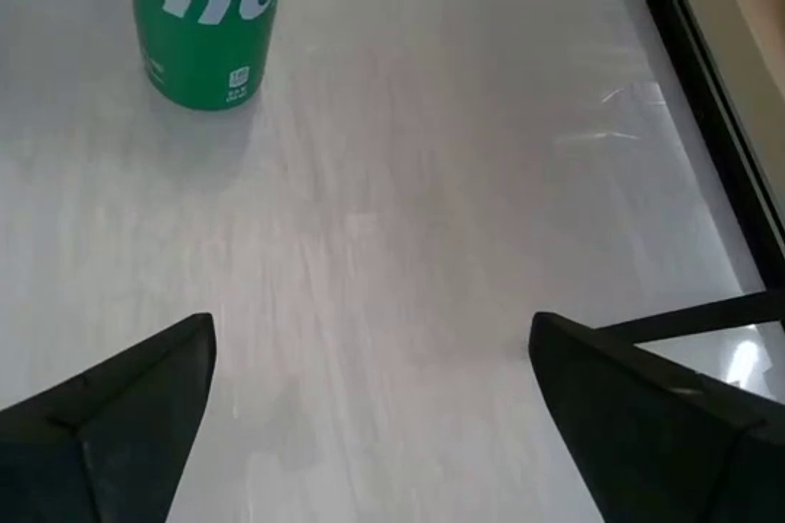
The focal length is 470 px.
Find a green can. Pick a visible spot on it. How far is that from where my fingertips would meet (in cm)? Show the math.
Where the fingertips would meet: pixel (378, 338), depth ≈ 10.9 cm
Green can: pixel (204, 35), depth ≈ 20.8 cm
Forward = object depth - fingertip depth = 20.8 - 10.9 = 9.9 cm
Right of the fingertips ≈ -6.7 cm
Down from the fingertips ≈ -11.7 cm
Distance = √(forward² + right² + down²) = √(9.9² + (-6.7)² + (-11.7)²) = 16.7 cm
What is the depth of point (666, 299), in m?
0.31
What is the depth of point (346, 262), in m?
0.26
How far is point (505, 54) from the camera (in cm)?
33.7
